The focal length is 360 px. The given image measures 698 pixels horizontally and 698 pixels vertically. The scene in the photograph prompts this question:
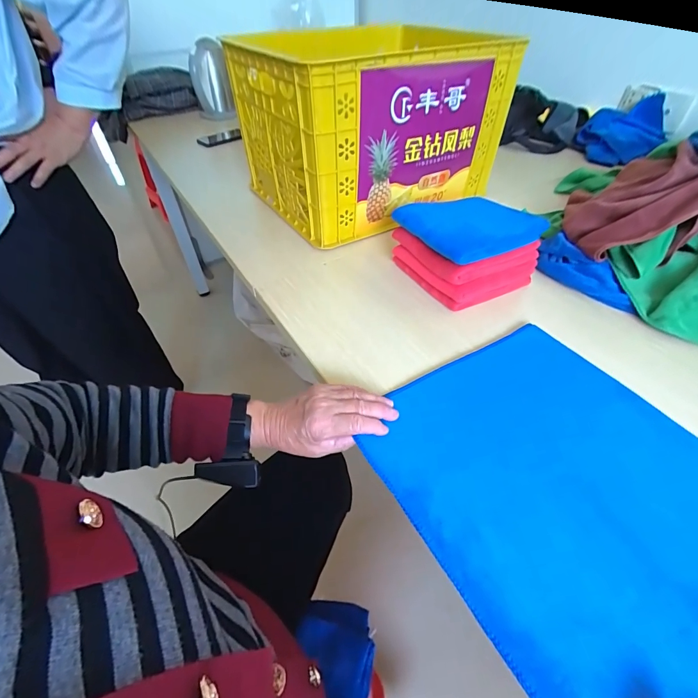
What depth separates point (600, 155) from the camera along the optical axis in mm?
1117

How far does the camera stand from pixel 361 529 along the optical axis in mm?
1072

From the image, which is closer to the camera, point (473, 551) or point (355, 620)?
point (473, 551)

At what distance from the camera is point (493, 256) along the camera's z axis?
53.4cm

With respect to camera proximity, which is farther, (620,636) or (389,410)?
(389,410)

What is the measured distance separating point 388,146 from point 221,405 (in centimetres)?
52.9

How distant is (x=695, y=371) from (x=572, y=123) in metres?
1.247

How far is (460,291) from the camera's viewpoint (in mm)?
532

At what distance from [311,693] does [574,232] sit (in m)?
0.763

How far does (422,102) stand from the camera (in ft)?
2.096

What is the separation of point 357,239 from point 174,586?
2.115 feet

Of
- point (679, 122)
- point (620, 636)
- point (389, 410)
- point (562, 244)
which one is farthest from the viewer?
point (679, 122)

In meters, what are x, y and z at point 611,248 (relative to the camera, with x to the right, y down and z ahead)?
(0.424, -0.163, 0.577)

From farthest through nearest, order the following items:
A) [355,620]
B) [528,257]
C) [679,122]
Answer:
[679,122] → [528,257] → [355,620]

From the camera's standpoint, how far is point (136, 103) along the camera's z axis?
1373mm

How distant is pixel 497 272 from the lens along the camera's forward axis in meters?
0.549

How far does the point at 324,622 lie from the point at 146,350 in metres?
0.802

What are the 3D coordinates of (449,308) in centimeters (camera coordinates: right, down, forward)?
(15.8, -6.4, 56.3)

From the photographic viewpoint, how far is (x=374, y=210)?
707 mm

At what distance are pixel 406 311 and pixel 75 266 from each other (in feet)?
2.364

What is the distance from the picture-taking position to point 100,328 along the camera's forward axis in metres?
0.873

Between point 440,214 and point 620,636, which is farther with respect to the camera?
point 440,214

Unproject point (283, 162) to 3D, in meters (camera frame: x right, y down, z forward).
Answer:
(-0.125, -0.354, 0.681)
